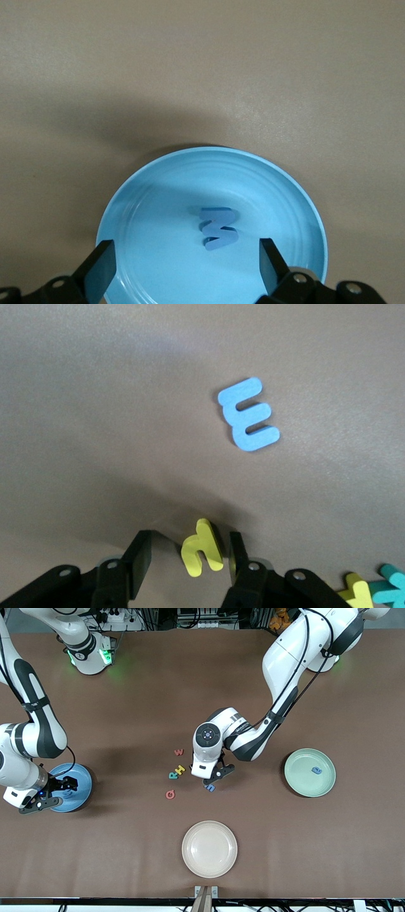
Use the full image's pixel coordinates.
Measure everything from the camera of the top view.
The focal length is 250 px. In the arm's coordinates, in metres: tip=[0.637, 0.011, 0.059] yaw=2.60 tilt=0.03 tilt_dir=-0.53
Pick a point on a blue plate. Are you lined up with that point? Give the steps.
Blue plate: pixel (164, 189)
Spot straight below the gripper: (193, 211)
Offset right in the picture ≈ -0.025 m
Offset up in the picture ≈ 0.020 m
Picture right, in the arm's axes = (cos(yaw), sin(yaw)) = (cos(2.60), sin(2.60)) = (-0.857, 0.516)
Picture up, in the arm's axes = (-sin(yaw), cos(yaw)) = (-0.516, -0.857)
Move = offset right × picture right + offset up × picture up = -0.025 × (-0.857, 0.516) + 0.020 × (-0.516, -0.857) = (0.011, -0.030) m
Goal = tip + move = (0.637, 0.011) + (0.011, -0.030) = (0.648, -0.019) m
Length of the move = √(0.011² + (-0.030)²) = 0.032 m
Lined up (within 0.02 m)? 0.032 ≥ 0.02, so no
